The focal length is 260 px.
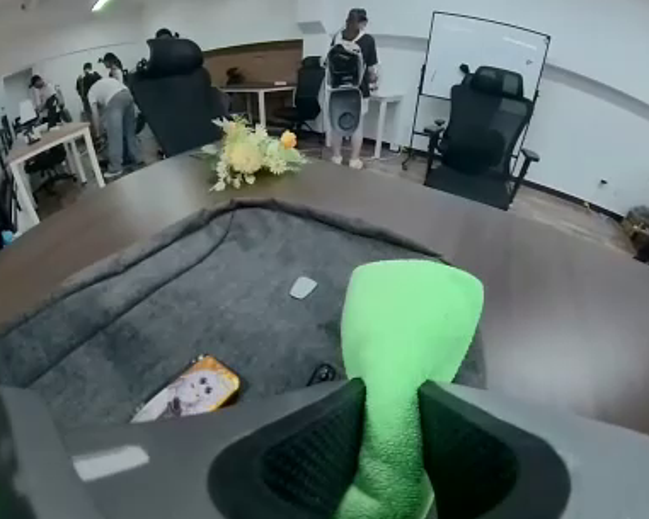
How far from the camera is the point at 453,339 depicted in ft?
0.33

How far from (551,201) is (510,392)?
10.199 feet

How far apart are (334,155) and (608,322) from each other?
2768mm

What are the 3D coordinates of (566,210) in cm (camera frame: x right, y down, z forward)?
(255.0, -54.9, 195.0)

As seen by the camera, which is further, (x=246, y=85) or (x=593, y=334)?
(x=246, y=85)

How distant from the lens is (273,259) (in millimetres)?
263

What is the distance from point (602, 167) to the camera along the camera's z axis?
1670 mm

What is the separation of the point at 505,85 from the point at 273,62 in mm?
3496

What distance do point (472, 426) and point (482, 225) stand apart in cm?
39.0

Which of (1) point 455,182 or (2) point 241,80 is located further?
(2) point 241,80

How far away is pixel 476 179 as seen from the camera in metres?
1.34

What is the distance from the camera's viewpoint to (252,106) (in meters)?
3.80

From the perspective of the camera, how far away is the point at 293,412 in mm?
71

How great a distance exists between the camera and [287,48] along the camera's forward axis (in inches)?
124.31

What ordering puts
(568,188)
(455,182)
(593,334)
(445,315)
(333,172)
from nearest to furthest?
(445,315)
(593,334)
(333,172)
(455,182)
(568,188)

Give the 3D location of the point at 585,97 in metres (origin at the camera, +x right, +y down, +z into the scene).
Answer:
(2.498, -1.703, 1.462)

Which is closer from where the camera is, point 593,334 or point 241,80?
point 593,334

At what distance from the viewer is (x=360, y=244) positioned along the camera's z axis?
10.00 inches

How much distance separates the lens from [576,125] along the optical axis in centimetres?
165.6

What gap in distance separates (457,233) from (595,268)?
0.810 ft

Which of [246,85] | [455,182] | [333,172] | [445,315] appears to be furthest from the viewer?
[246,85]

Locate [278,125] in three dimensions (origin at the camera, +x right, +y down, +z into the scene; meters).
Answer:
(-0.726, -1.912, 3.554)

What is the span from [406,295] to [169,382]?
0.557 feet
